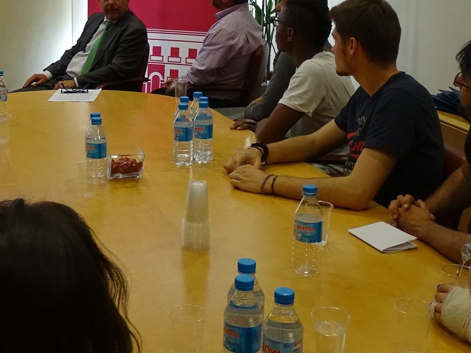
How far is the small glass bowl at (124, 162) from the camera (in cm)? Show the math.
Endpoints: (109, 163), (143, 163)
True span ~ 11.3 cm
Span in the image = 143 - 109 = 34 px
Focal length ~ 890 px
Distance = focal length * true span / span in the image = 890 * 11.3 / 34 = 295.8 cm
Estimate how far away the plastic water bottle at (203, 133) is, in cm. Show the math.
Endpoints: (203, 95), (202, 164)
True span ~ 25.1 cm
Span in the image = sqrt((203 - 202)**2 + (164 - 95)**2) = 69 px
Distance = focal length * true span / span in the image = 890 * 25.1 / 69 = 323.8 cm
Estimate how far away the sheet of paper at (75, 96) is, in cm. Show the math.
Endpoints: (52, 95), (98, 95)
True span ~ 22.7 cm
Span in the image = 98 - 52 = 46 px
Distance = focal length * true span / span in the image = 890 * 22.7 / 46 = 439.2 cm
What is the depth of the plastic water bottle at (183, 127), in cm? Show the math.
Endpoints: (183, 95), (182, 166)
True span ~ 25.2 cm
Span in the image = sqrt((183 - 182)**2 + (166 - 95)**2) = 71 px
Distance = focal length * true span / span in the image = 890 * 25.2 / 71 = 315.9 cm
